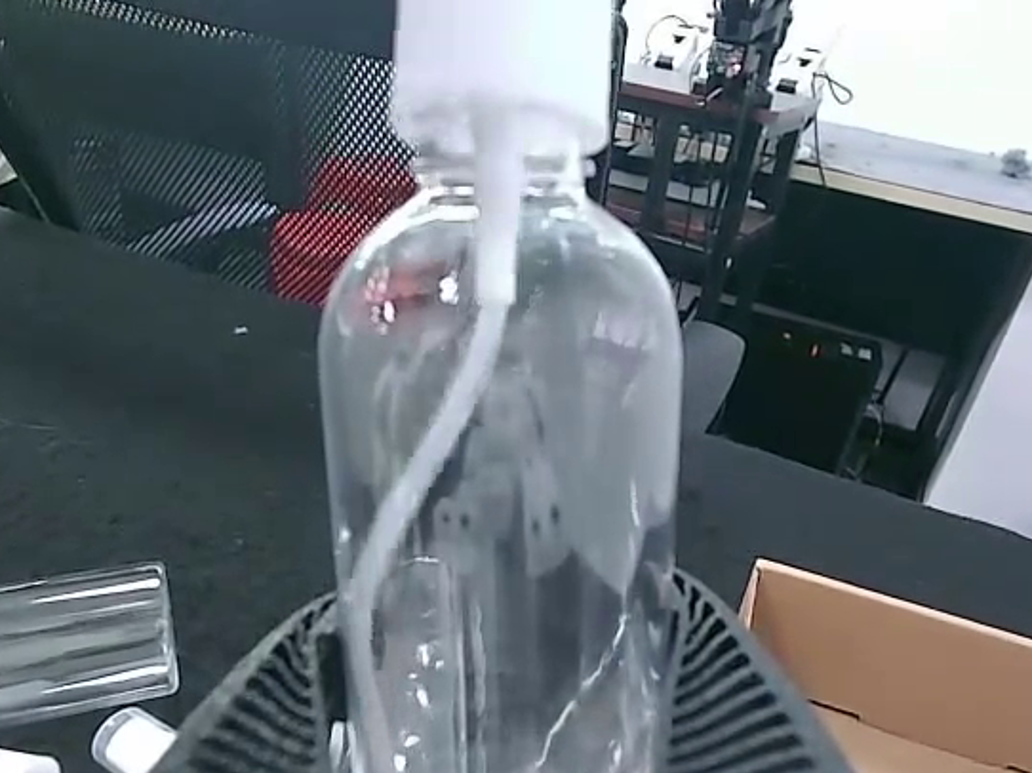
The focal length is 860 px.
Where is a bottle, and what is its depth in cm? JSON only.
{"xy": [501, 341], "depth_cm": 12.1}
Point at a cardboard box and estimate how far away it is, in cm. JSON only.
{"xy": [1004, 751], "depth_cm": 34.2}
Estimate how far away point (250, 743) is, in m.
0.117
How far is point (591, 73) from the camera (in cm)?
11.9
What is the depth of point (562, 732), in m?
0.137
